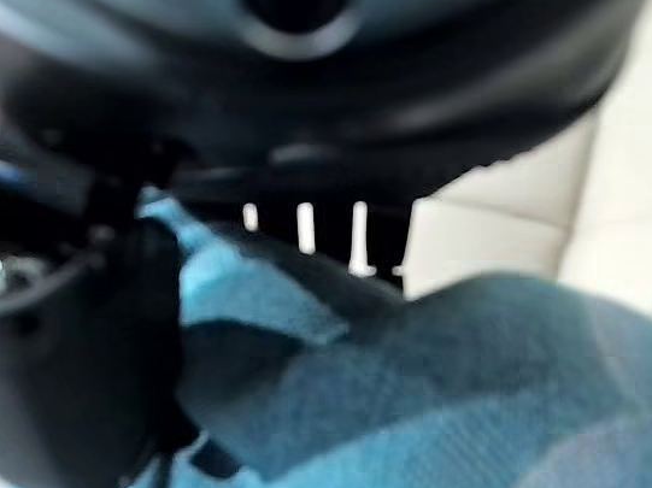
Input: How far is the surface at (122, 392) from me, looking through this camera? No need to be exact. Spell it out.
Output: Sixty-six millimetres
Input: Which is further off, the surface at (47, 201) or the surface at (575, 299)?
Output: The surface at (575, 299)
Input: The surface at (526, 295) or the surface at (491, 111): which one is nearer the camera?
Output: The surface at (491, 111)
